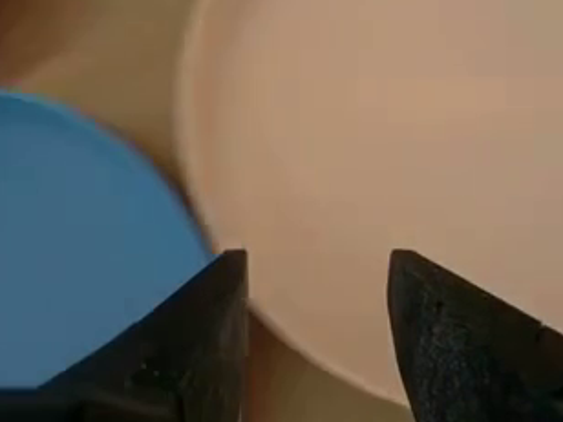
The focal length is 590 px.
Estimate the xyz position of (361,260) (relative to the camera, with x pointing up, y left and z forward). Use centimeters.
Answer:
(-1.6, -2.6, 19.6)

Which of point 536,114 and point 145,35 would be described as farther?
point 145,35

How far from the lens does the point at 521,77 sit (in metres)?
0.204

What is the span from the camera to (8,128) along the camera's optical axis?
8.74 inches

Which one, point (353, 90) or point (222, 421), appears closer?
point (222, 421)

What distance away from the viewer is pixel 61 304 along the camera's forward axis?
222 millimetres

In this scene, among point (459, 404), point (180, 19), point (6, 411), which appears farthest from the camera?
point (180, 19)

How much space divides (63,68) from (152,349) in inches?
8.10

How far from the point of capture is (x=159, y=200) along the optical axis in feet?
0.663

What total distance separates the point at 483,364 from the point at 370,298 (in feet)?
0.398

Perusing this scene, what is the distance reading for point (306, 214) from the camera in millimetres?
200

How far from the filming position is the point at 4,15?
0.255 metres

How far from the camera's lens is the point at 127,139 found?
0.236 meters

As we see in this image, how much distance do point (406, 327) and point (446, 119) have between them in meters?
0.126

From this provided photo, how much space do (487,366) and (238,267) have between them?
1.66 inches

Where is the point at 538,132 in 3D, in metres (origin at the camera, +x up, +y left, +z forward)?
(0.026, -0.086, 0.197)

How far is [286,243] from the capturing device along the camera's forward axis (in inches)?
7.77

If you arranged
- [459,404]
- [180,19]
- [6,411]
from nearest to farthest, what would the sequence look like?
1. [6,411]
2. [459,404]
3. [180,19]

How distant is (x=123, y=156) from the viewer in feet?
0.676

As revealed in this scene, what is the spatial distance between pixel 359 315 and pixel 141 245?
0.080m

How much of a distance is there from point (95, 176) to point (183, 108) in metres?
0.047

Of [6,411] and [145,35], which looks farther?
[145,35]

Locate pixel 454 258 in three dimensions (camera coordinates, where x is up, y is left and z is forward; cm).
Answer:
(-1.5, -5.6, 19.3)
